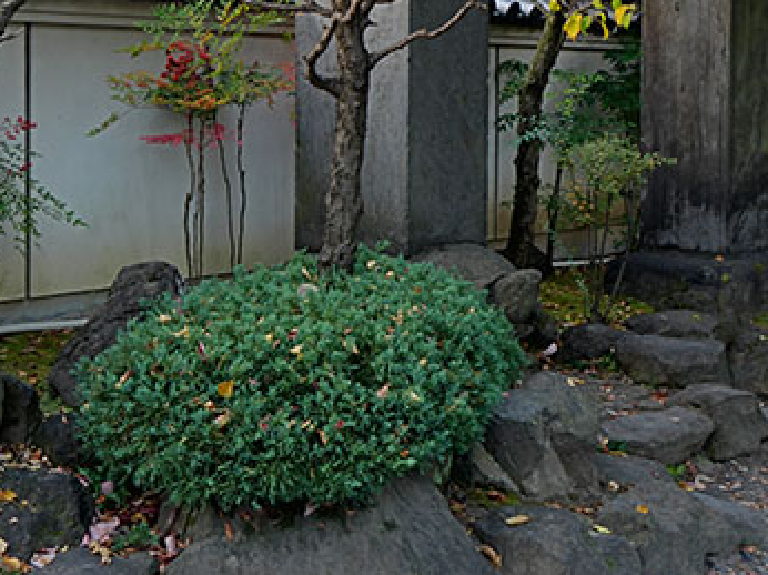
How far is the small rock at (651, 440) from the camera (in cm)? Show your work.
Opposite edges: (607, 441), (712, 431)
Actual span ≈ 41.5 cm
Span in pixels = √((712 - 607)² + (441 - 431)²) = 105 px
Focal length ≈ 1420 px
Depth = focal length × actual span / span in pixels = 1420 × 41.5 / 105 = 561.2 cm
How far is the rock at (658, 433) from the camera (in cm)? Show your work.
Opposite edges: (607, 441), (712, 430)
Actual span ≈ 41.5 cm
Span in pixels = √((712 - 607)² + (441 - 430)²) = 106 px
Depth = focal length × actual span / span in pixels = 1420 × 41.5 / 106 = 555.9 cm
